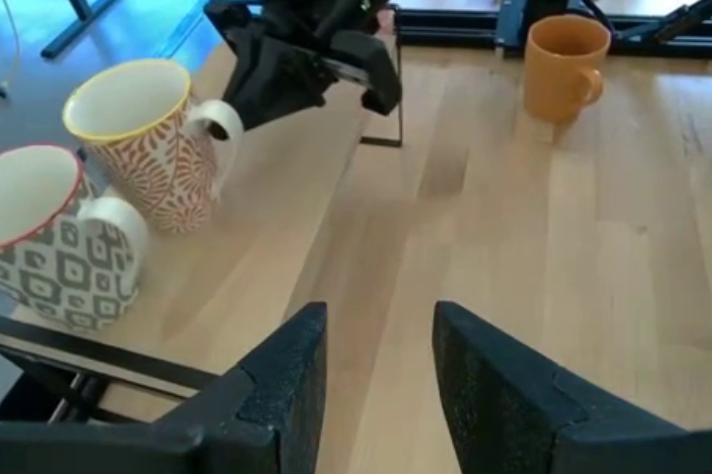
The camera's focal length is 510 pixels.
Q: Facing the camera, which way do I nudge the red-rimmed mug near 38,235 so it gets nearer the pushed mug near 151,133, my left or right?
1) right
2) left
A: 2
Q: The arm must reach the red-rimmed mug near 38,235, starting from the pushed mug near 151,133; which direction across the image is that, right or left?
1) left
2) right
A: 1
